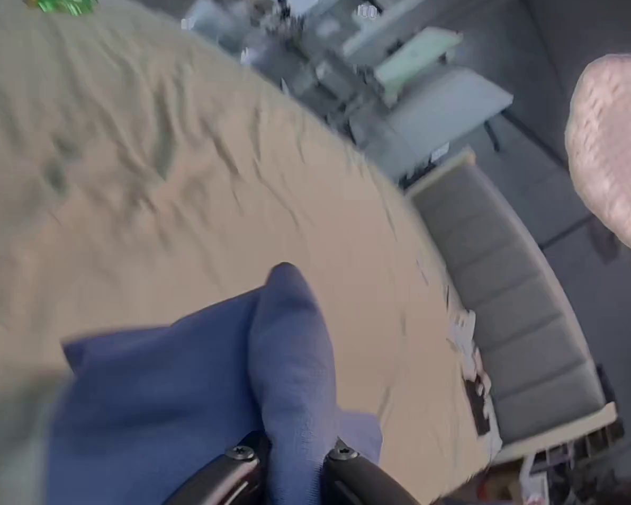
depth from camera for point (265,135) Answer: ~0.518 metres
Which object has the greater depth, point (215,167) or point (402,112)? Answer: point (402,112)
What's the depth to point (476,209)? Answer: ~1.090 metres
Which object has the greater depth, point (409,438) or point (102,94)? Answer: point (409,438)
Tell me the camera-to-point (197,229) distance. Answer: ~0.274 metres
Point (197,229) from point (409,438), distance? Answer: ~0.377 metres
